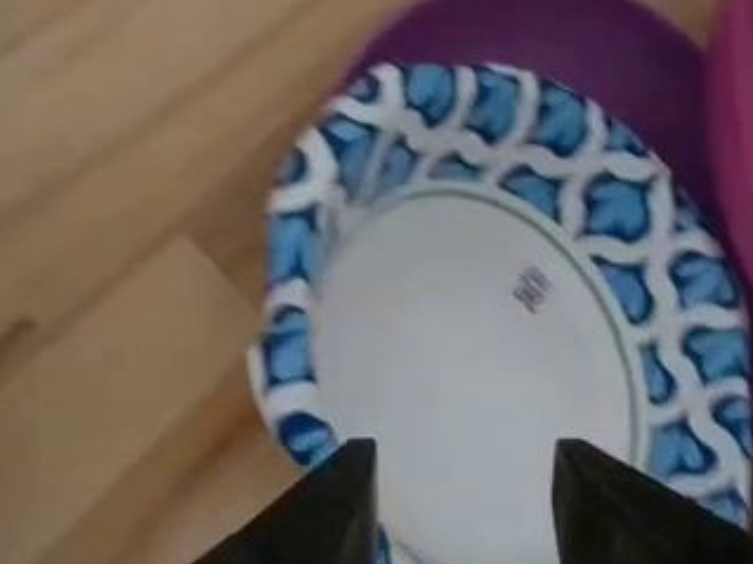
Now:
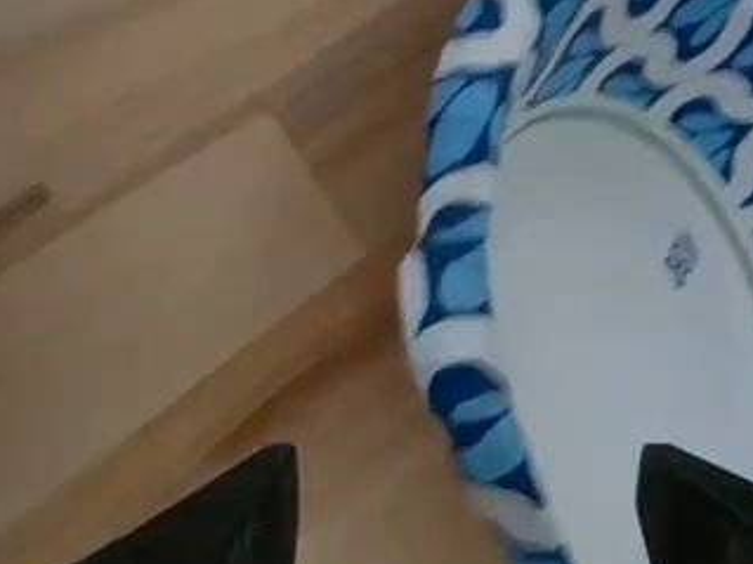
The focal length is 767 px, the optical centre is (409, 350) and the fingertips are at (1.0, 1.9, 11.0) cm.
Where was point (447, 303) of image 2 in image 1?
[279, 375]
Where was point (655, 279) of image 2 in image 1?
[510, 308]
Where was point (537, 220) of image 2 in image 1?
[395, 283]
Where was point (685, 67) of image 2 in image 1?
[495, 148]
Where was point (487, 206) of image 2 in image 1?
[299, 307]
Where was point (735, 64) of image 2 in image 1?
[534, 139]
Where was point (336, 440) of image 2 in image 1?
[269, 464]
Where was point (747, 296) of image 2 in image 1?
[594, 307]
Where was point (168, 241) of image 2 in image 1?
[122, 340]
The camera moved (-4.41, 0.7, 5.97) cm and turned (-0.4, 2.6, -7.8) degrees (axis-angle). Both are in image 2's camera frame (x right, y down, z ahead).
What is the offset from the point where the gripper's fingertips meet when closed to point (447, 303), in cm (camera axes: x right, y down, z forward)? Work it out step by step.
Match in image 1: (279, 375)
Lens distortion: small
With the camera's turn undone = (279, 375) rotated by (0.4, -2.6, 7.8) degrees = (241, 349)
Shift in x = 241 − 447 = -206 px
Pixels from centre = 241 − 409 = -168 px
Depth = (focal length × move right − pixels from centre × move ahead) ÷ shift = (767 × (-4.41) − (-168) × 5.97) ÷ (-206) = (-3382.47 − (-1002.96)) ÷ (-206) = -2379.51 ÷ (-206) = 11.6 cm
Right of the camera = (x − centre x) × depth ÷ focal length = (447 − 409) × 11.6 ÷ 767 = 0.6 cm
Down from the camera = (y − centre y) × depth ÷ focal length = (303 − 350) × 11.6 ÷ 767 = -0.7 cm
From the fingertips = (right, down, depth) − fingertips = (0.6, -0.7, 11.6) − (1.0, 1.9, 11.0) = (-0.4, -2.6, 0.6) cm
Would closing now pinch that exact spot? no
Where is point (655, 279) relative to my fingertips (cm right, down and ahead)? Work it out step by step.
Match in image 1: (510, 308)
Lens distortion: small
With the camera's turn undone = (510, 308) rotated by (0.4, -2.6, 7.8) degrees = (480, 315)
Shift in x = 480 − 655 = -175 px
Pixels from centre = 480 − 409 = 71 px
Depth = (focal length × move right − pixels from centre × move ahead) ÷ shift = (767 × (-4.41) − 71 × 5.97) ÷ (-175) = (-3382.47 − 423.87) ÷ (-175) = -3806.34 ÷ (-175) = 21.8 cm
Right of the camera = (x − centre x) × depth ÷ focal length = (655 − 409) × 21.8 ÷ 767 = 7.0 cm
Down from the camera = (y − centre y) × depth ÷ focal length = (279 − 350) × 21.8 ÷ 767 = -2.0 cm
From the fingertips = (right, down, depth) − fingertips = (7.0, -2.0, 21.8) − (1.0, 1.9, 11.0) = (6.0, -3.9, 10.8) cm
Would closing now pinch that exact spot? no
